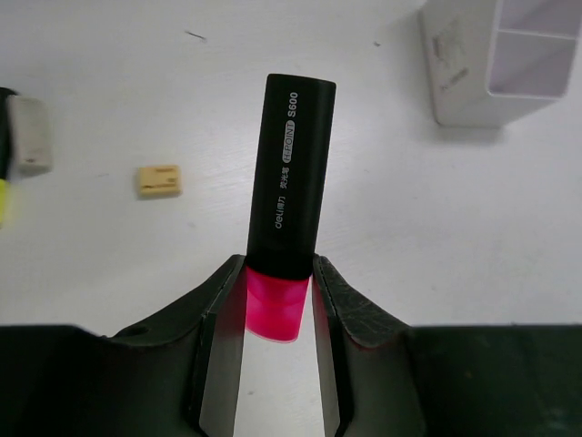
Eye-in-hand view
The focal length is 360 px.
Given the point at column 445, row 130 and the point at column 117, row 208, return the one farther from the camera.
The point at column 445, row 130.

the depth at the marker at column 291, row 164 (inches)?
About 4.9 inches.

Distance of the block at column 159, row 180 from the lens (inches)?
About 11.3 inches.

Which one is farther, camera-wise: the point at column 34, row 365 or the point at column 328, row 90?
The point at column 328, row 90.

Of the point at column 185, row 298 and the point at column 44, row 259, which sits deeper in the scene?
The point at column 44, row 259.

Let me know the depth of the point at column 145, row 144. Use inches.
About 11.8 inches.

